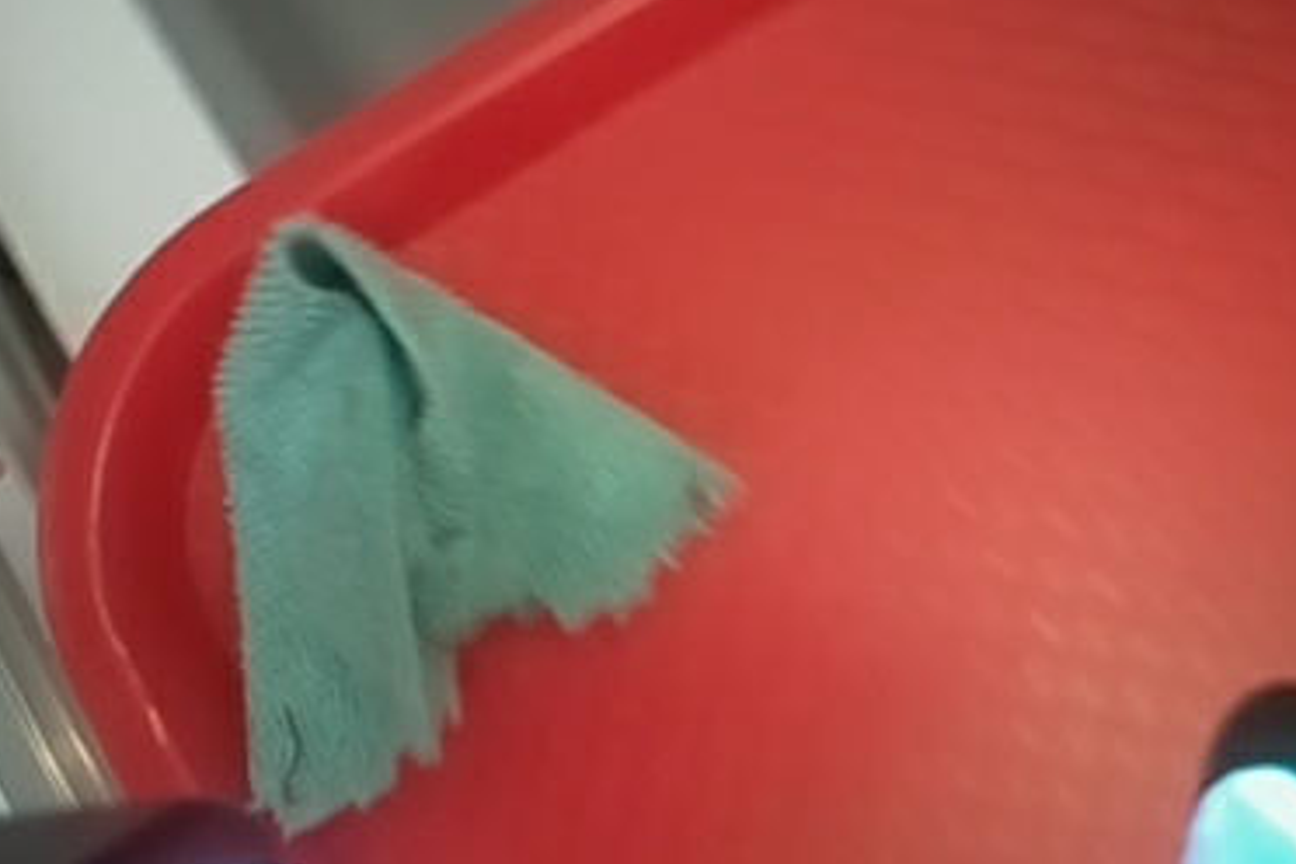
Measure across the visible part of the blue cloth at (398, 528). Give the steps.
True size ≈ 7.5 cm
Opposite edges: (251, 763), (518, 339)
Apparent size = √((518 − 251)² + (763 − 339)²) = 501 px
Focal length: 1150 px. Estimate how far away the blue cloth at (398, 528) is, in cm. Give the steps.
Depth = focal length × true size ÷ apparent size = 1150 × 7.5 ÷ 501 = 17.2 cm
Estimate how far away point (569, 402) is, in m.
0.171
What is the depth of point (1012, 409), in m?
0.183
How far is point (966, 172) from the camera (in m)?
0.189
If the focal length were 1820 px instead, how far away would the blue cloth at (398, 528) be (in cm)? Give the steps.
Depth = focal length × true size ÷ apparent size = 1820 × 7.5 ÷ 501 = 27.2 cm
